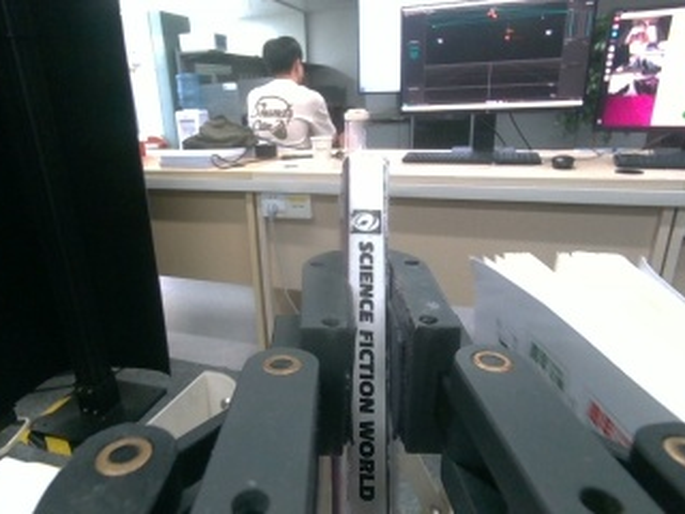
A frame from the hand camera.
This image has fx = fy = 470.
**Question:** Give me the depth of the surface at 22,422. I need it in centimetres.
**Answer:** around 137.3cm

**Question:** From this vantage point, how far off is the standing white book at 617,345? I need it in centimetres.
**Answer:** around 12.6cm

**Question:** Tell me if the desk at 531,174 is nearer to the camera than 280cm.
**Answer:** yes

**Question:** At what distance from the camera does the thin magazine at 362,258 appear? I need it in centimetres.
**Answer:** around 9.3cm

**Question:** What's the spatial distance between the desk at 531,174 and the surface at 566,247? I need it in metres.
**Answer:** around 0.225m

